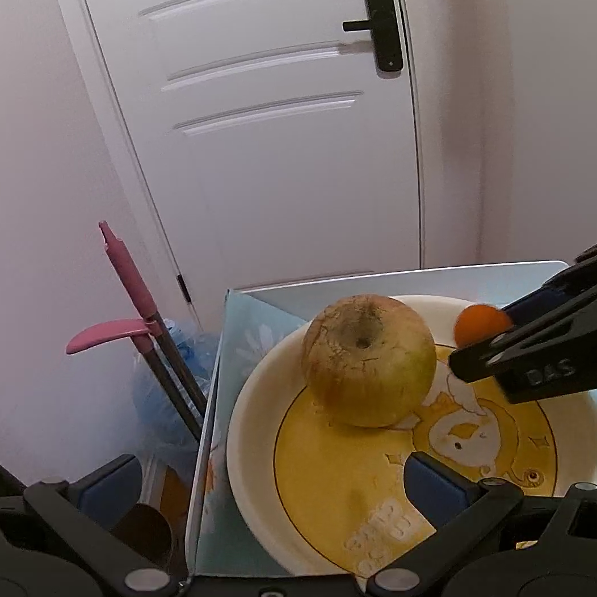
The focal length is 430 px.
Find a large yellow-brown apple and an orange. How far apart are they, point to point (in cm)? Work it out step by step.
Large yellow-brown apple: at (369, 361), depth ≈ 20.0 cm
Orange: at (483, 324), depth ≈ 19.4 cm
Gap in the image plane ≈ 6.2 cm
Depth gap = 20.0 − 19.4 = 0.6 cm
Distance = √(gap in the image plane² + depth gap²) = √(6.2² + 0.6²) = 6.2 cm
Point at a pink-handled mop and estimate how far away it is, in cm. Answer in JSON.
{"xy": [131, 287], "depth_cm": 40.7}
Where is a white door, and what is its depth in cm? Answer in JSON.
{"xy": [278, 111], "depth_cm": 93.8}
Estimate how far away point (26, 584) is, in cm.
5.3
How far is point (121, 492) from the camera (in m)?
0.13
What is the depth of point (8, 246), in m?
0.63
